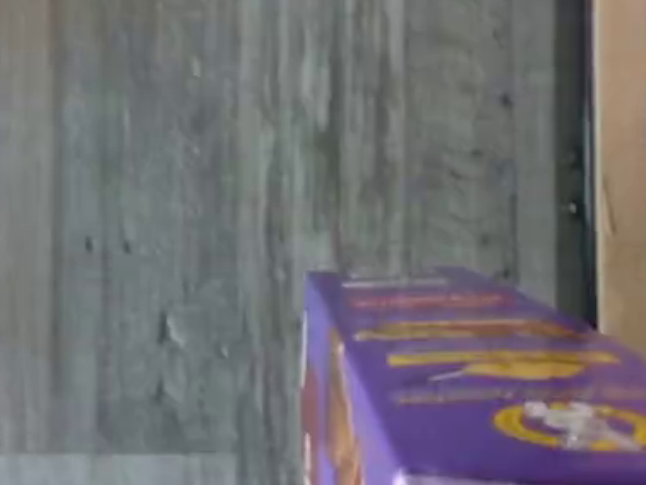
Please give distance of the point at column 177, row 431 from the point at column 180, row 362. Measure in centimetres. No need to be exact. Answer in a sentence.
The actual distance between the point at column 177, row 431 and the point at column 180, row 362 is close to 3 cm.
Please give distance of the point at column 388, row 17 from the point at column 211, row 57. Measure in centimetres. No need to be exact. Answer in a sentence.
The actual distance between the point at column 388, row 17 and the point at column 211, row 57 is close to 8 cm.
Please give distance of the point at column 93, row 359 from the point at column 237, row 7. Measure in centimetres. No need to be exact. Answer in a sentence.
The actual distance between the point at column 93, row 359 and the point at column 237, row 7 is close to 17 cm.
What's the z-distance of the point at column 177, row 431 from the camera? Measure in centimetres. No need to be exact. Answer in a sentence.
From the lens, the point at column 177, row 431 is about 45 cm away.
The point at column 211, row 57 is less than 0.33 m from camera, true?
No.
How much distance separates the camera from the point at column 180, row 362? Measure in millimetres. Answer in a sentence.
The range from the camera to the point at column 180, row 362 is 448 mm.
